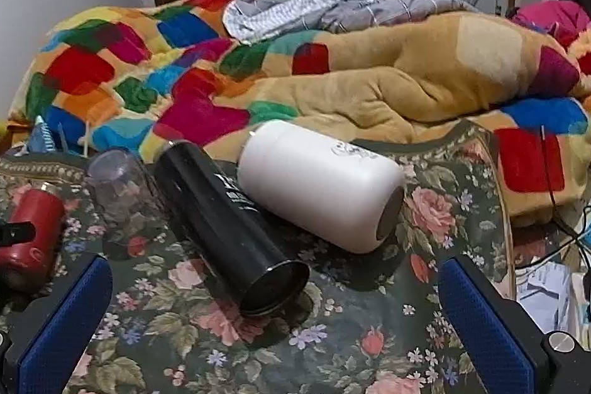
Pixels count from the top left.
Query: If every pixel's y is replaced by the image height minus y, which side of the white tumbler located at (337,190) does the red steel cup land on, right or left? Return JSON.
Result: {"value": "left"}
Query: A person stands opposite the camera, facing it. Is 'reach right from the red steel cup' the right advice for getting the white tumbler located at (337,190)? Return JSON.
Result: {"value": "no"}
